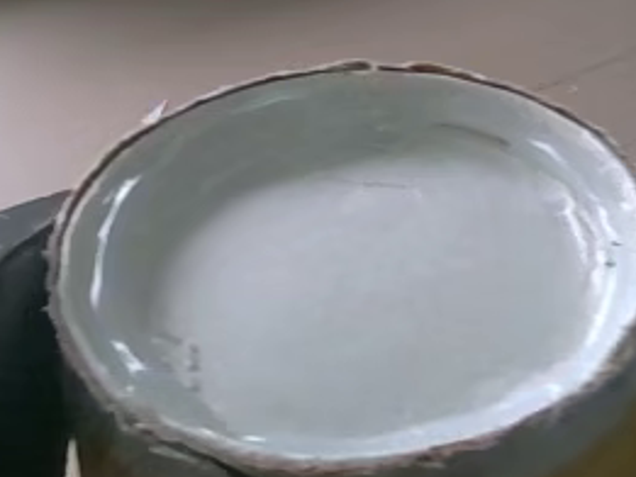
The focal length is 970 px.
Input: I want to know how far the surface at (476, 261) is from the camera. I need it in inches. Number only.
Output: 3.2
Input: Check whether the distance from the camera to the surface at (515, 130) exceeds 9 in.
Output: Nope
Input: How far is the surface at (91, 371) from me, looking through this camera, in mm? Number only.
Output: 73
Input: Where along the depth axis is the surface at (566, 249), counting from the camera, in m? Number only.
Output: 0.082
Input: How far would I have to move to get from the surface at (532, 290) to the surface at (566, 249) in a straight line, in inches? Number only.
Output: 0.2
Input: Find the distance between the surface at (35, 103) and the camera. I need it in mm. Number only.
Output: 280
